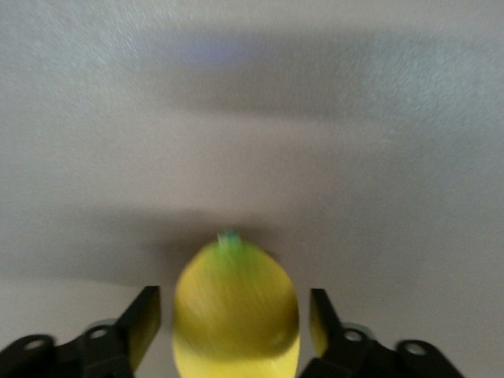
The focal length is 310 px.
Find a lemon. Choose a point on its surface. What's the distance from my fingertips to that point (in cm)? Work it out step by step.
Where the fingertips would meet: at (235, 307), depth ≈ 16.4 cm
Lemon: at (237, 320), depth ≈ 11.7 cm
Ahead = object depth − fingertip depth = 11.7 − 16.4 = -4.7 cm
Right of the fingertips ≈ 0.4 cm
Down from the fingertips ≈ -1.3 cm
Straight-line distance = √(ahead² + right² + down²) = √((-4.7)² + 0.4² + (-1.3)²) = 4.9 cm
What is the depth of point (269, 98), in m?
0.137
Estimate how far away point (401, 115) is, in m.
0.144
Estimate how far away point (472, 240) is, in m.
0.176
